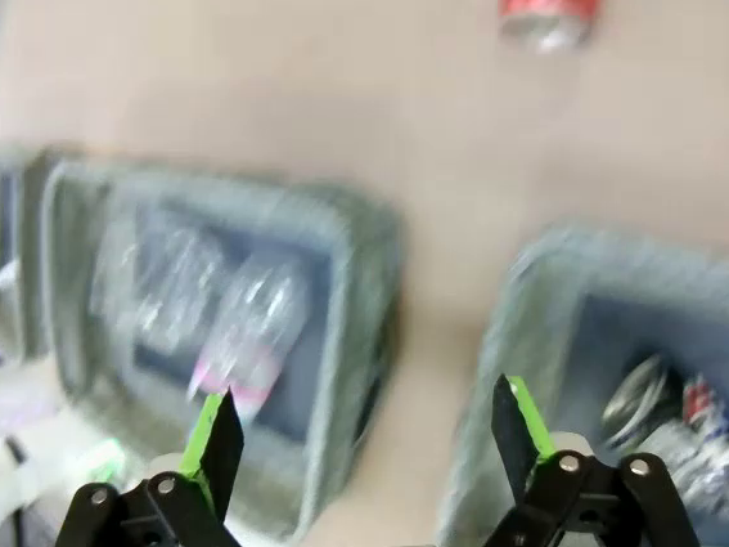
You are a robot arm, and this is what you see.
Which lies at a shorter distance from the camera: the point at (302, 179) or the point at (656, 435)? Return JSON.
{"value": "point at (656, 435)"}
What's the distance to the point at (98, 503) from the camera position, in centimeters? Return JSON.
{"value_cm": 8.3}
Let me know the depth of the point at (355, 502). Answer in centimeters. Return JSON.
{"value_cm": 33.6}
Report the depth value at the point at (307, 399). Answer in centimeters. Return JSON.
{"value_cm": 33.4}
